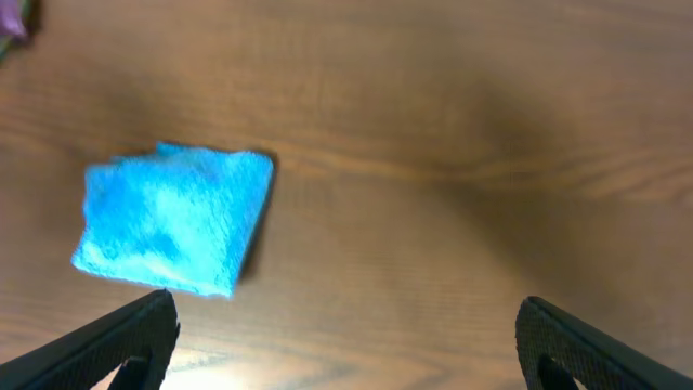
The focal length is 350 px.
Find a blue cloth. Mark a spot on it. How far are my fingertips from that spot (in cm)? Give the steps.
Where the fingertips would meet: pixel (342, 322), depth ≈ 9.5 cm
Blue cloth: pixel (174, 200), depth ≈ 30.8 cm
Forward = object depth - fingertip depth = 30.8 - 9.5 = 21.3 cm
Right of the fingertips ≈ -14.8 cm
Down from the fingertips ≈ -2.8 cm
Distance = √(forward² + right² + down²) = √(21.3² + (-14.8)² + (-2.8)²) = 26.1 cm
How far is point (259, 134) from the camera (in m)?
0.373
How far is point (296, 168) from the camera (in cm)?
36.4
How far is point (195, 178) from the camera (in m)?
0.316
